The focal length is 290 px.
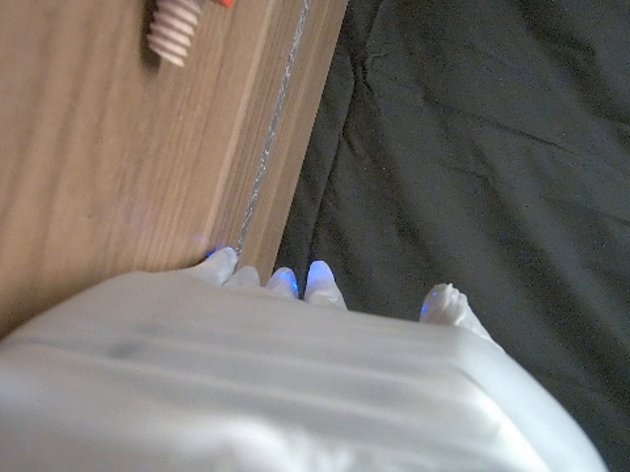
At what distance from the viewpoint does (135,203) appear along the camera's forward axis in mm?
103

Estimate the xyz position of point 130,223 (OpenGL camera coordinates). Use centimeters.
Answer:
(-6.7, 0.4, -10.3)

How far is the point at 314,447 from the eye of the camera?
4.5 centimetres

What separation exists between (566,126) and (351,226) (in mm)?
413

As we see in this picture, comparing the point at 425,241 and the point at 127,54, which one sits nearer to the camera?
the point at 127,54

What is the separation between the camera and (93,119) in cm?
7.7

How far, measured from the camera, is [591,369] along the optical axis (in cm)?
51.8

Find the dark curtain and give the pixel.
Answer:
[509, 157]

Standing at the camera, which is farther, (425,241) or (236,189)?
(425,241)

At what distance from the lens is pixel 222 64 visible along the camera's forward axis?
0.139 m

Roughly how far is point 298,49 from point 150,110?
21.4 cm

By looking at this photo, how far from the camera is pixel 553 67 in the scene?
54.3 cm

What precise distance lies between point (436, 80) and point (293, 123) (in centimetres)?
33.4

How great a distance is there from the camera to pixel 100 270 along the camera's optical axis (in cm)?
9.3

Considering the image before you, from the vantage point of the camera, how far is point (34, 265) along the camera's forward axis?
0.070 m

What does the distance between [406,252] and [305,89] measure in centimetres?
30.3

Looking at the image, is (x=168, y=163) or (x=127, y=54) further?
(x=168, y=163)

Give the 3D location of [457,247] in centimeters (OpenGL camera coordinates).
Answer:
(24.8, -1.9, -52.0)
